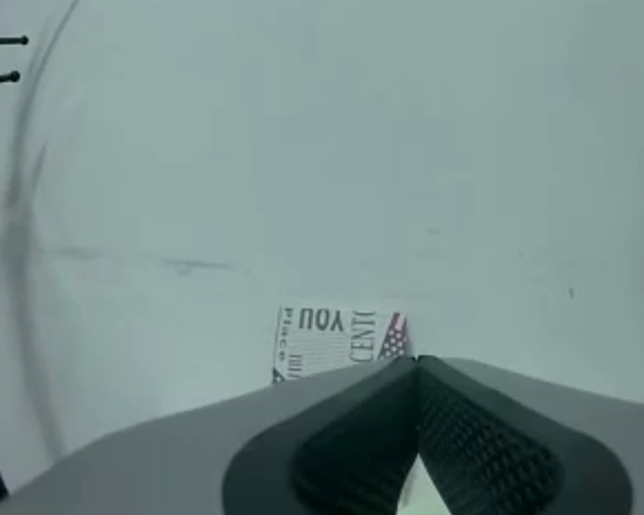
* **depth to the point at <551, 21>:** 13.5 inches.
* **the point at <336, 267> range from camera:** 19.0 inches.
* **the point at <378, 140> depth value:** 17.5 inches.
* **the point at <365, 56> / the point at <245, 118> distance:** 8.1 inches.
* **the point at <365, 56> distance from viewpoint:** 17.1 inches.
* **the point at <625, 338> camera distance:** 14.9 inches.
* **sensor-to-point at <245, 118> distance:** 19.6 inches.
* **the point at <634, 354> depth value:** 14.9 inches.
